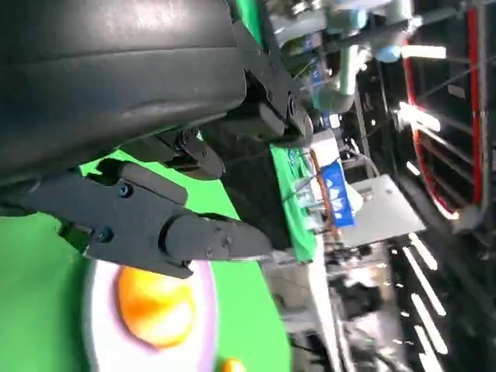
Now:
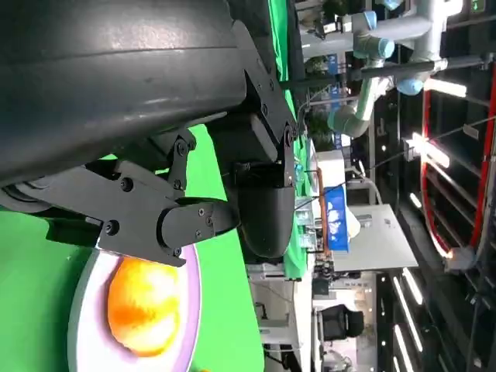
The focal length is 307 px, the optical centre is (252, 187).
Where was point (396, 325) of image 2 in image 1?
[414, 293]
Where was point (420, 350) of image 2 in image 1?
[443, 314]
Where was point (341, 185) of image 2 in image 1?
[336, 161]
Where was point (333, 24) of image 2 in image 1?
[302, 3]
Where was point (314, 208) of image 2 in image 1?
[313, 188]
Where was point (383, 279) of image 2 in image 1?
[394, 252]
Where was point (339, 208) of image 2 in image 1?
[339, 184]
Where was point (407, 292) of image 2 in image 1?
[419, 259]
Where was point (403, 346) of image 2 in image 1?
[425, 313]
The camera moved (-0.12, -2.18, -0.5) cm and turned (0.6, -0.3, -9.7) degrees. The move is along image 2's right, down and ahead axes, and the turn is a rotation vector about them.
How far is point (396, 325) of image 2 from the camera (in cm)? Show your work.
Same point in image 1: (414, 293)
Lens distortion: small
Corrected for the turn = (414, 293) rotated by (-0.6, 0.3, 9.7) degrees = (396, 323)
Parallax in y = 323 - 325 = -2 px, too small to triangulate
Depth ~ 529.7 cm
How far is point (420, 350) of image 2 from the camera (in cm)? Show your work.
Same point in image 1: (443, 314)
Lens distortion: small
Corrected for the turn = (443, 314) rotated by (-0.6, 0.3, 9.7) degrees = (422, 349)
Parallax in x = 422 - 420 = 2 px, too small to triangulate
Depth ~ 501.7 cm
